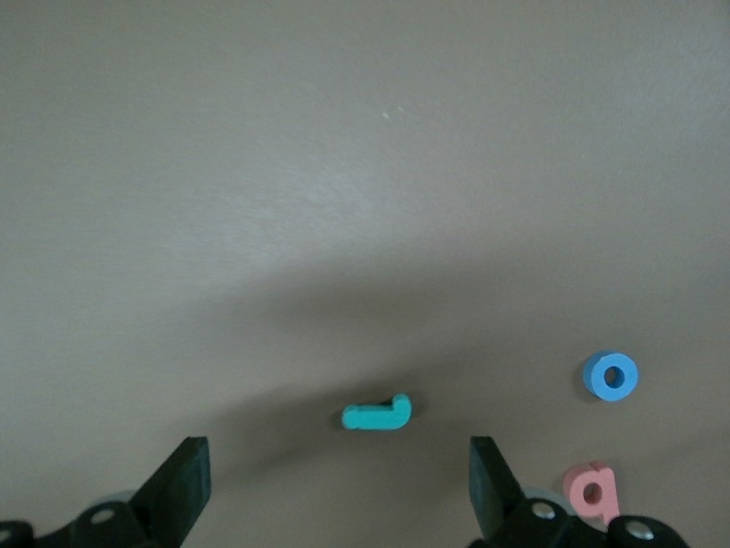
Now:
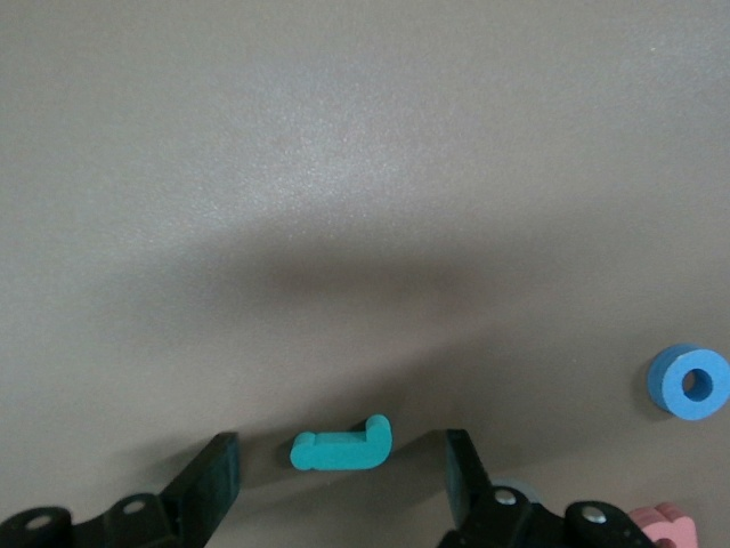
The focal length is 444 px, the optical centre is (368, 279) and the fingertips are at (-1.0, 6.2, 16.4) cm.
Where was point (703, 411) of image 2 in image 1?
[619, 395]
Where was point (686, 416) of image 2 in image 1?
[608, 398]
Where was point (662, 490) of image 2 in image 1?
[593, 451]
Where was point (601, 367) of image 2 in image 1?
[551, 365]
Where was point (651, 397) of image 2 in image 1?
[585, 386]
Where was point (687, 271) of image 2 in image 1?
[607, 300]
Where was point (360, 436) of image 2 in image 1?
[389, 407]
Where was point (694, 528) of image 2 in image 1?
[613, 475]
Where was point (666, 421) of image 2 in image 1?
[595, 403]
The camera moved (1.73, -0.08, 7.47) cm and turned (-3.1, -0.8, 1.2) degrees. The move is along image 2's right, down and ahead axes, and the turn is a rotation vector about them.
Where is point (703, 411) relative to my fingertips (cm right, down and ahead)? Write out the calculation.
Match in image 1: (619, 395)
Lens distortion: small
Without the rotation = (619, 395) rotated by (3.1, 0.8, -1.2) degrees = (626, 365)
Parallax in x = 626 - 703 = -77 px
Pixels from centre = 626 - 368 = 258 px
Depth = (focal length * move right - pixels from centre * move ahead) / parallax = (444 * 1.73 - 258 * 7.47) / (-77) = (768.12 - 1927.26) / (-77) = -1159.14 / (-77) = 15.1 cm
Right of the camera ~ 11.5 cm
Down from the camera ~ 4.6 cm
Offset = (right, down, depth) - fingertips = (11.5, 4.6, 15.1) - (-1.0, 6.2, 16.4) = (12.5, -1.6, -1.3) cm
Between the fingers? no
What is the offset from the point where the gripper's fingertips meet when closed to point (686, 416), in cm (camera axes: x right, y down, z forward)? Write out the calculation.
Match in image 1: (608, 398)
Lens distortion: small
Without the rotation = (608, 398) rotated by (3.1, 0.8, -1.2) degrees = (615, 368)
Parallax in x = 615 - 686 = -71 px
Pixels from centre = 615 - 368 = 247 px
Depth = (focal length * move right - pixels from centre * move ahead) / parallax = (444 * 1.73 - 247 * 7.47) / (-71) = (768.12 - 1845.09) / (-71) = -1076.97 / (-71) = 15.2 cm
Right of the camera ~ 11.0 cm
Down from the camera ~ 4.8 cm
Offset = (right, down, depth) - fingertips = (11.0, 4.8, 15.2) - (-1.0, 6.2, 16.4) = (12.0, -1.4, -1.2) cm
Between the fingers? no
